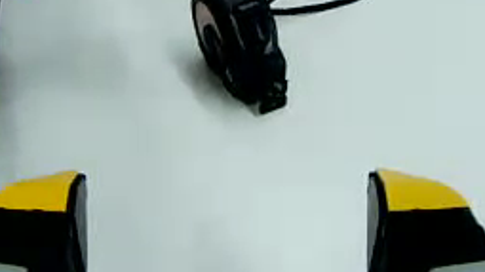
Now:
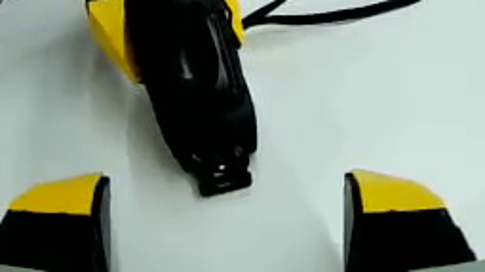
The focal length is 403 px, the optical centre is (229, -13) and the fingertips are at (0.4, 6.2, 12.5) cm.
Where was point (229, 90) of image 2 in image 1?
[274, 51]
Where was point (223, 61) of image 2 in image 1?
[271, 34]
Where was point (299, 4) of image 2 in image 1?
[285, 1]
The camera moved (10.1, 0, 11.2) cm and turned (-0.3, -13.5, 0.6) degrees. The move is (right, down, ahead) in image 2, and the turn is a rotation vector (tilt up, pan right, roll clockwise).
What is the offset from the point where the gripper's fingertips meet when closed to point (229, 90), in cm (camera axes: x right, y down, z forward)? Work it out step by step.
Match in image 1: (274, 51)
Lens distortion: small
Corrected for the turn = (274, 51) rotated by (0.3, 13.5, -0.6) degrees = (375, 51)
Disparity in x = 375 − 229 = 146 px
Pixels from centre = 375 − 229 = 146 px
Depth = (focal length × move right − pixels from centre × move ahead) / disparity = (403 × 10.1 − 146 × 11.2) / 146 = (4070.3 − 1635.2) / 146 = 2435.1 / 146 = 16.7 cm
Right of the camera = (x − centre x) × depth / focal length = (229 − 229) × 16.7 / 403 = 0.0 cm
Down from the camera = (y − centre y) × depth / focal length = (90 − (-13)) × 16.7 / 403 = 4.3 cm
From the fingertips = (right, down, depth) − fingertips = (0.0, 4.3, 16.7) − (0.4, 6.2, 12.5) = (-0.4, -1.9, 4.2) cm
Would closing now pinch that exact spot? no
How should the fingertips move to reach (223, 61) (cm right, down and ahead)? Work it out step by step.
Match in image 1: (271, 34)
Lens distortion: small
Corrected for the turn = (271, 34) rotated by (0.3, 13.5, -0.6) degrees = (372, 33)
Disparity in x = 372 − 223 = 149 px
Pixels from centre = 372 − 229 = 143 px
Depth = (focal length × move right − pixels from centre × move ahead) / disparity = (403 × 10.1 − 143 × 11.2) / 149 = (4070.3 − 1601.6) / 149 = 2468.7 / 149 = 16.6 cm
Right of the camera = (x − centre x) × depth / focal length = (223 − 229) × 16.6 / 403 = -0.2 cm
Down from the camera = (y − centre y) × depth / focal length = (61 − (-13)) × 16.6 / 403 = 3.0 cm
From the fingertips = (right, down, depth) − fingertips = (-0.2, 3.0, 16.6) − (0.4, 6.2, 12.5) = (-0.6, -3.2, 4.1) cm
Would closing now pinch that exact spot? no
